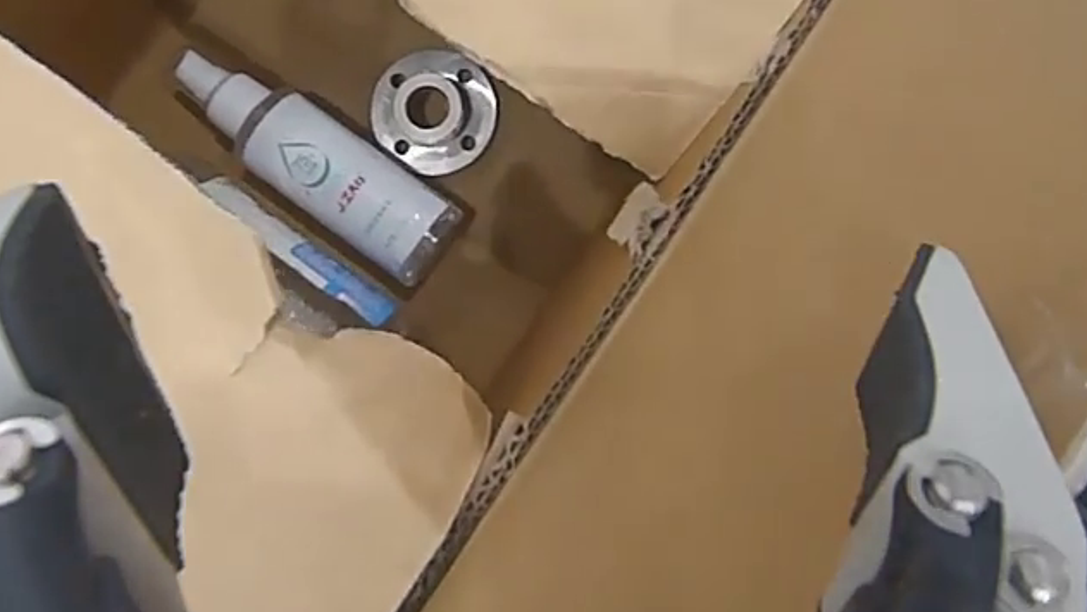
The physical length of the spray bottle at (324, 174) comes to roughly 5.3 inches.
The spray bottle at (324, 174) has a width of 1.4 inches.
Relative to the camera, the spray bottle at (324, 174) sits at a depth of 12.6 inches.
